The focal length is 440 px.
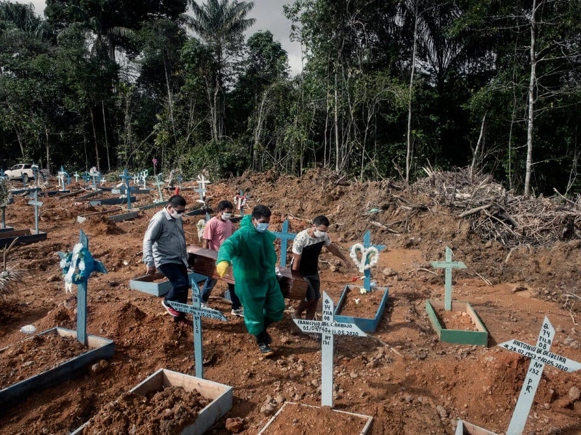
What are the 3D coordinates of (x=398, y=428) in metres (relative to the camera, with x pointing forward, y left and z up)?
(3.42, -0.85, -1.67)

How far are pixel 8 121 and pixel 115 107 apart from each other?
20.6 feet

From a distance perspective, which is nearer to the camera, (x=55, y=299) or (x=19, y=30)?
(x=55, y=299)

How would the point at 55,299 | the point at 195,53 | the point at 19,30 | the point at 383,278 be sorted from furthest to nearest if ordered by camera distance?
1. the point at 19,30
2. the point at 195,53
3. the point at 383,278
4. the point at 55,299

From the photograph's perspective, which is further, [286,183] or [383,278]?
[286,183]

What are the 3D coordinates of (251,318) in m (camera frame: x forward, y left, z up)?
(4.41, 0.39, -1.02)

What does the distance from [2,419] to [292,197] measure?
37.5ft

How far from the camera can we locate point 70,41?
26278 millimetres

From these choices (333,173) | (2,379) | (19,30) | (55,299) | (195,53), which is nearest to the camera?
(2,379)

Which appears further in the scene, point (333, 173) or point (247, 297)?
point (333, 173)

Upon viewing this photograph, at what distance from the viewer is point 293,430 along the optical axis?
3.27 m

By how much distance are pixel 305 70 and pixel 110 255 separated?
496 inches

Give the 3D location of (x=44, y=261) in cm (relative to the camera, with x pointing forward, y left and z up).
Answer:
(834, 464, -83)

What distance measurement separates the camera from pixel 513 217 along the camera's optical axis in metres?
9.36

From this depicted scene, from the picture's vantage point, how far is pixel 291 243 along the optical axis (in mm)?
9439

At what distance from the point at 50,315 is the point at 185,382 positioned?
7.64 feet

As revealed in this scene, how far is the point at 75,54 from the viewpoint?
26207 millimetres

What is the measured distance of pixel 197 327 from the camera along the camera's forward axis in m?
3.91

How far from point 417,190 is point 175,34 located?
67.6 ft

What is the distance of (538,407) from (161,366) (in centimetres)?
353

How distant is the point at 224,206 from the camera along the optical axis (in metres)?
5.78

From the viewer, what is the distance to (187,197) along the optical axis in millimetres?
16956

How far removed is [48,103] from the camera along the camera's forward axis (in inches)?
1121
